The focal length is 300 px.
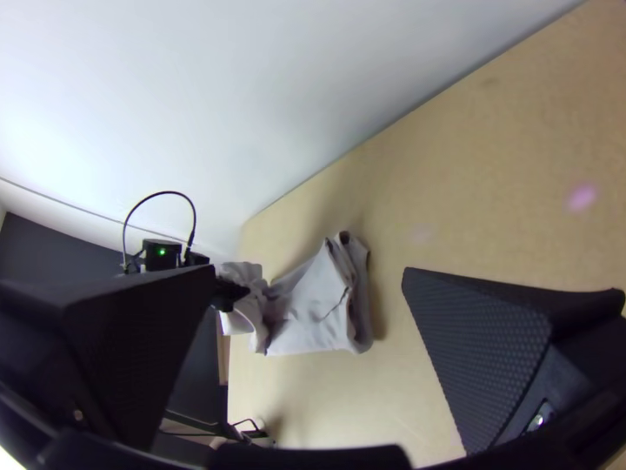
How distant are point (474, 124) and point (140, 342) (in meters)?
0.467

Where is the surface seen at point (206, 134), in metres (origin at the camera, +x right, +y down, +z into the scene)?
(-0.236, -0.217, 0.601)

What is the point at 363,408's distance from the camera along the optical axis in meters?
0.435

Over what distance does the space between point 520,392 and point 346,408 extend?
50.0 centimetres

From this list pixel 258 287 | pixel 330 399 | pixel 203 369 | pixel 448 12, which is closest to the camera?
pixel 448 12

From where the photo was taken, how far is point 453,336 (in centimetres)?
7.5

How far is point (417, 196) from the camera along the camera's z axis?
453 millimetres

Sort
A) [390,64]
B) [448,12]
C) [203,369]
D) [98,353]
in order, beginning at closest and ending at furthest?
[98,353] → [448,12] → [390,64] → [203,369]

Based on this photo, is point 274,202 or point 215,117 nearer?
point 215,117

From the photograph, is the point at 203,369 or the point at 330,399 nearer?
the point at 330,399

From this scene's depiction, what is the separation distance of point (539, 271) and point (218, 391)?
1.940 metres

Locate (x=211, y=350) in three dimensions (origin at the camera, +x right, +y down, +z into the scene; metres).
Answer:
(-0.653, 0.771, 1.782)

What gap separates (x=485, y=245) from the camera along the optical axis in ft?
1.121

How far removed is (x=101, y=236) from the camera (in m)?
1.331

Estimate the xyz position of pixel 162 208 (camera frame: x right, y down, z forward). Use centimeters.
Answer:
(-52.8, -8.2, 95.2)

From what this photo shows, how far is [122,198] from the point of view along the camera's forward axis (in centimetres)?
90.0

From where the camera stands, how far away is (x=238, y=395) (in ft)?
2.587

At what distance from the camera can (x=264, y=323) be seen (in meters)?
0.645

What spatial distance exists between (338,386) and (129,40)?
2.334 ft

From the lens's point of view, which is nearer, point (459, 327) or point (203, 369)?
point (459, 327)

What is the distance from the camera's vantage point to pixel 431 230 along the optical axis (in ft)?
1.378

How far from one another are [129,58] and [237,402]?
917mm

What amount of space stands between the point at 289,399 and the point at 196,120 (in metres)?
0.639
